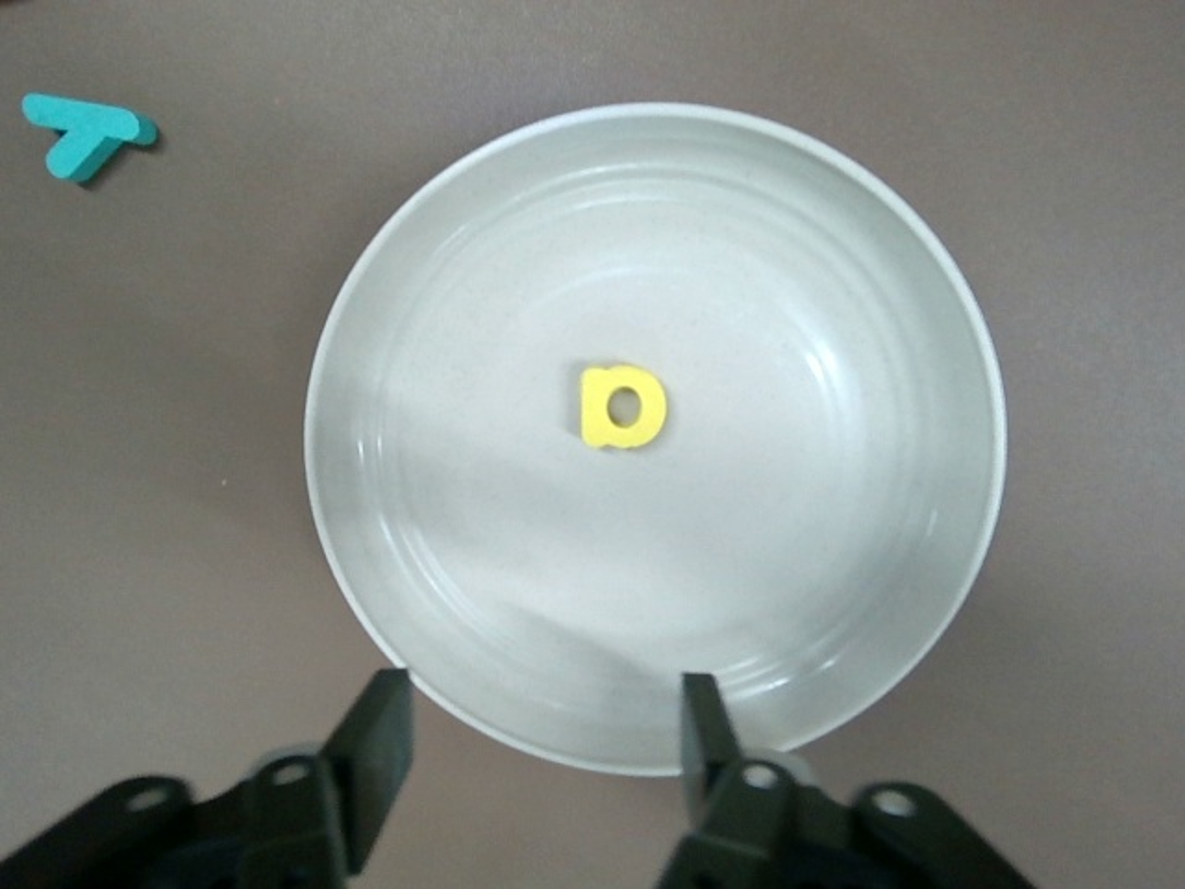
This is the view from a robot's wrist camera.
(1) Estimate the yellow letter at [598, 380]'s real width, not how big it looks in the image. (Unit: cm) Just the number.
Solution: 2.5
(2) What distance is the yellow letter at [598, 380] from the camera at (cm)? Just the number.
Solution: 21.4
